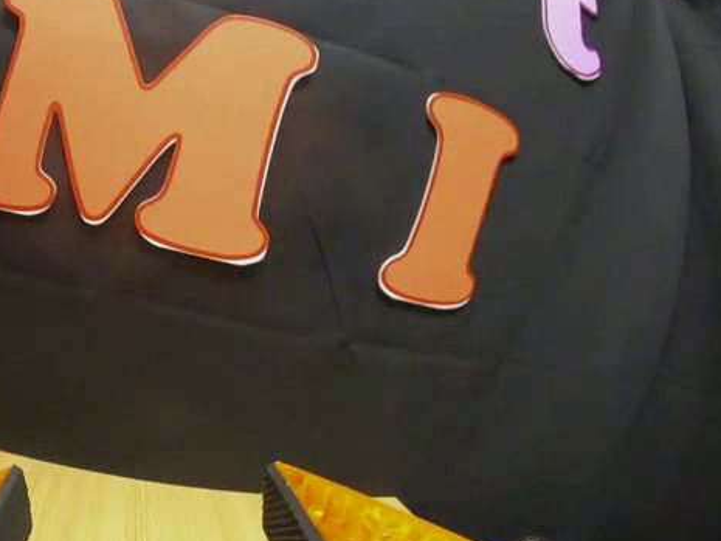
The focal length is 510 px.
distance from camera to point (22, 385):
0.485 metres
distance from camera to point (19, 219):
0.432 metres
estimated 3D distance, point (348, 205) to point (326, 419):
0.318 metres
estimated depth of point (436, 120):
0.610 metres
